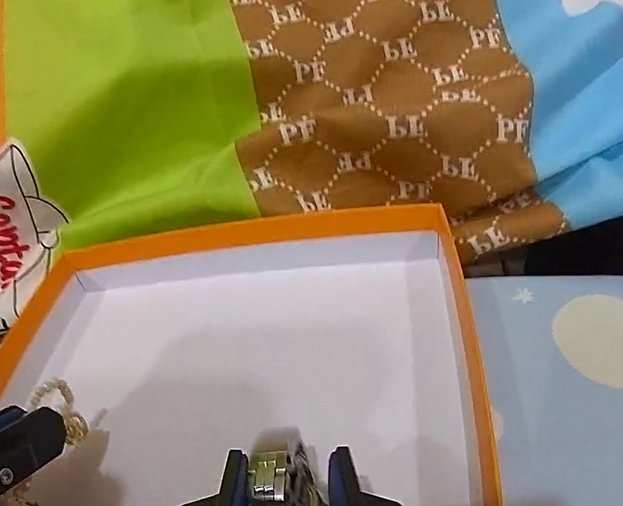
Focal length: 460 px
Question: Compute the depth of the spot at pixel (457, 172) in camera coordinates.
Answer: About 212 mm

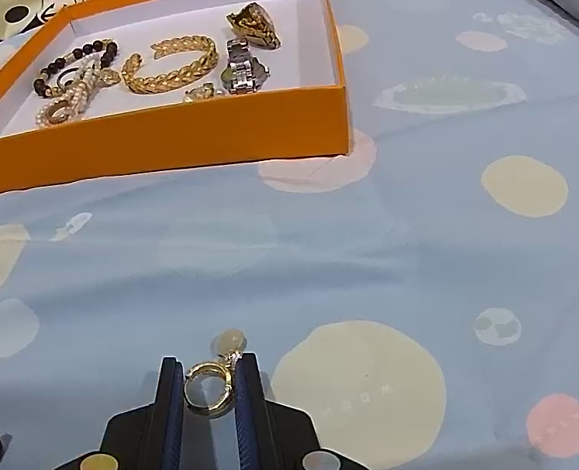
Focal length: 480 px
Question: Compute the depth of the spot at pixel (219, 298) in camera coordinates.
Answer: About 153 mm

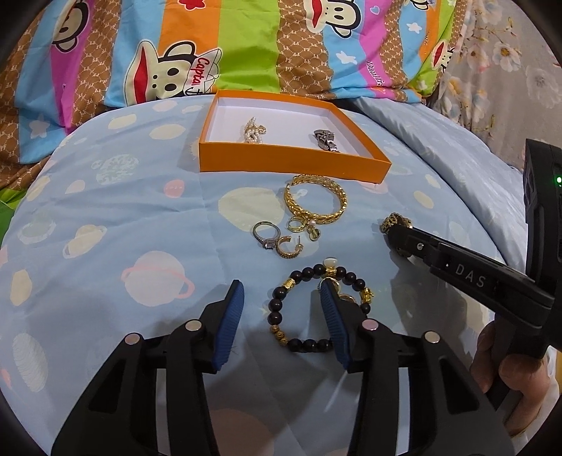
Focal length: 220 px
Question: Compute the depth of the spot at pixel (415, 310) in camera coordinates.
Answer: About 137 mm

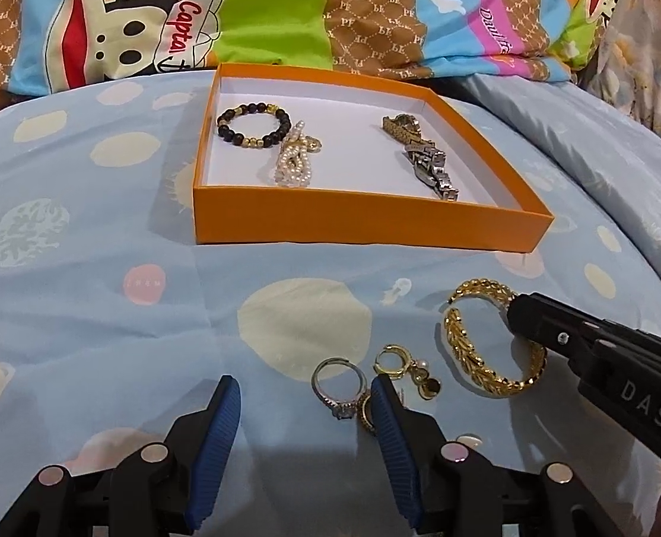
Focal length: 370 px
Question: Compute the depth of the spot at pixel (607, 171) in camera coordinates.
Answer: About 330 mm

